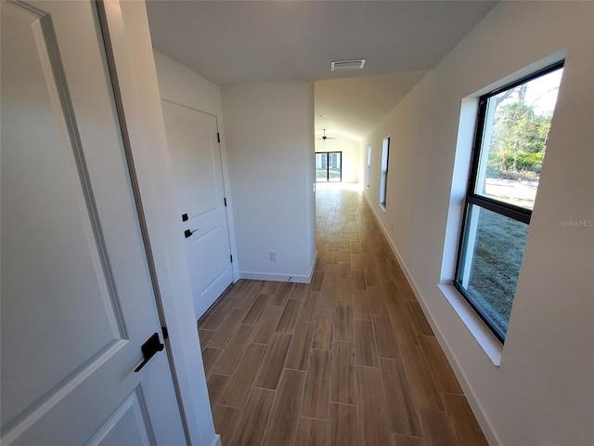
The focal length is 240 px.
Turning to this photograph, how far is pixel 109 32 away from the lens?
71 centimetres

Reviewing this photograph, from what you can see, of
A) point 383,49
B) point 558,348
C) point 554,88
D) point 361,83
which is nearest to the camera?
point 558,348

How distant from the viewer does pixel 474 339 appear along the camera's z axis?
1508 millimetres

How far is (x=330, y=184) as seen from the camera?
13.4 meters

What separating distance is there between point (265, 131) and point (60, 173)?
7.55ft

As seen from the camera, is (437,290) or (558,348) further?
(437,290)

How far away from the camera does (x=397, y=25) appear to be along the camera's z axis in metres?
1.52

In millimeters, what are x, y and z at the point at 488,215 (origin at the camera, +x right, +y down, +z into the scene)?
(1304, -54, 1612)

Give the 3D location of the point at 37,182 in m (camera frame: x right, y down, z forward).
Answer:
(-0.59, -0.09, 0.54)

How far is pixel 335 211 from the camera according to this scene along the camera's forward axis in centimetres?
698

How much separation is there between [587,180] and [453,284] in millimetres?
1399

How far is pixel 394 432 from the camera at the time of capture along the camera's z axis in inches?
55.0

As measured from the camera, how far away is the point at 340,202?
8.24 metres

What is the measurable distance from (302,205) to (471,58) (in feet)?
6.21

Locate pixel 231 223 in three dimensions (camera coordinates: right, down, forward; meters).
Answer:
(-0.83, 0.01, 3.02)

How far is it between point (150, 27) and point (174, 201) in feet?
4.18

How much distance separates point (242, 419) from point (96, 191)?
158 cm

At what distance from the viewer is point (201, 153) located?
2365 millimetres

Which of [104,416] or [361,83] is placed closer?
[104,416]

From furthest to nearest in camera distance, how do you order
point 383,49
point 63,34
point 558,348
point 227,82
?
point 227,82, point 383,49, point 558,348, point 63,34

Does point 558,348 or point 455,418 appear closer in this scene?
point 558,348

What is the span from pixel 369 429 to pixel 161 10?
2692 millimetres

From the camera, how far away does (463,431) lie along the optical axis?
1.39 m
